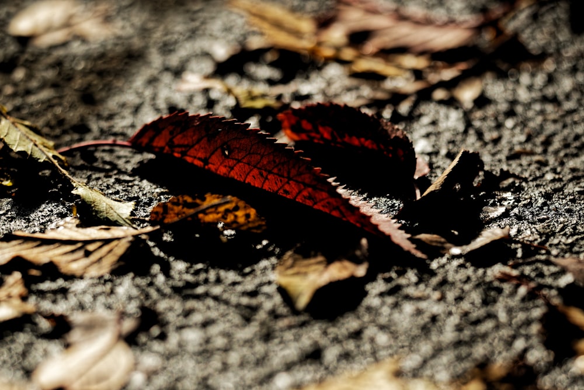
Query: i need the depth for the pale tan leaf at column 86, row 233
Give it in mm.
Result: 194
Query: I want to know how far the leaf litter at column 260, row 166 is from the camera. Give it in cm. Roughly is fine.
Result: 20
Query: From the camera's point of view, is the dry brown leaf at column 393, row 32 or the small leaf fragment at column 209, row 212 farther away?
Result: dry brown leaf
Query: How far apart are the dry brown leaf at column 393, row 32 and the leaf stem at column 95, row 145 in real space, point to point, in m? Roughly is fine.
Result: 0.13
